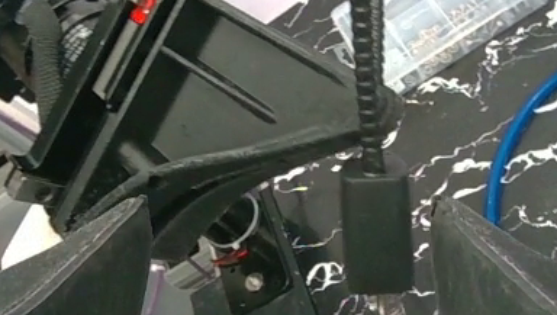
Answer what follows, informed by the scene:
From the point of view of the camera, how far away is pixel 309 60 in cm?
19.3

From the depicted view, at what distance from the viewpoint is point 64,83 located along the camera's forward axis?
0.731 ft

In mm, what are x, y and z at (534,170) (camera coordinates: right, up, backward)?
(226, -11, -548)

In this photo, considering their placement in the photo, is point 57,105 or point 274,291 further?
point 274,291

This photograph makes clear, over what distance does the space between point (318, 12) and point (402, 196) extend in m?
0.676

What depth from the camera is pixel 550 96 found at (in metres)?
0.575

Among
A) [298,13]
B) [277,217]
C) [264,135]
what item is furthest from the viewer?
[298,13]

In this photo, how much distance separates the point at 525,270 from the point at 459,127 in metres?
0.533

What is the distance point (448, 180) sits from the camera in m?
0.587

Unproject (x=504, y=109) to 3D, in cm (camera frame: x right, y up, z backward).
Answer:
(21.6, 4.6, -59.3)

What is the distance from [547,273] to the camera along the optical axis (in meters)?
0.097

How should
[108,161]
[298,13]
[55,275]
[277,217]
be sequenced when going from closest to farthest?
[55,275]
[108,161]
[277,217]
[298,13]

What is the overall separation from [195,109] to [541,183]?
415 millimetres

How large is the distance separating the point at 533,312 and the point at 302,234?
563mm

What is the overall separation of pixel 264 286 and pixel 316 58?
0.465 m

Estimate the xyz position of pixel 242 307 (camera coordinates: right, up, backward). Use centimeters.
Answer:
(-3.5, -14.8, -63.3)

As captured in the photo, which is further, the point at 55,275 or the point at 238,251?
the point at 238,251

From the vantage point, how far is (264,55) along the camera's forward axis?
204 millimetres

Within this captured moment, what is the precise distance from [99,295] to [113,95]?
116mm

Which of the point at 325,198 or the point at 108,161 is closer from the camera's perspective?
the point at 108,161

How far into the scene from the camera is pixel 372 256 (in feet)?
0.519

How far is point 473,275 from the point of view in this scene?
11.1cm

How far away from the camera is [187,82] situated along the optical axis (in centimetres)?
21.9
